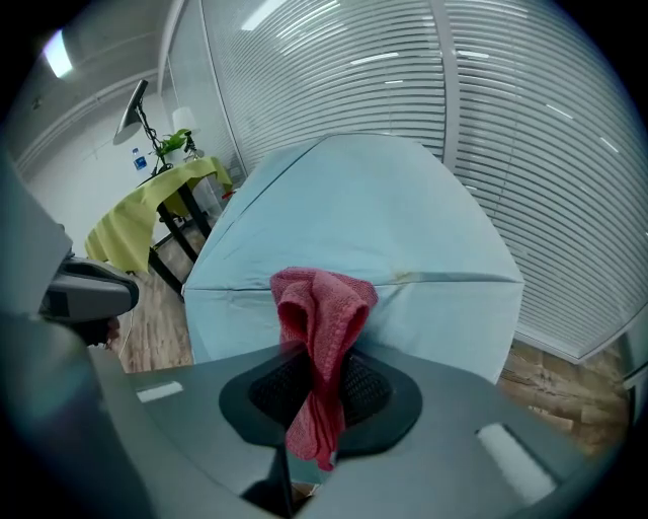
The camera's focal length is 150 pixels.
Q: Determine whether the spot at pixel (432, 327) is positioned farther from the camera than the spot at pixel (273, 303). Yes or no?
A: no
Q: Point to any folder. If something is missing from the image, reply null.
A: null
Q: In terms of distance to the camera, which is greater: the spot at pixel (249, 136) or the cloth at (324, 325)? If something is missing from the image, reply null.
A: the spot at pixel (249, 136)
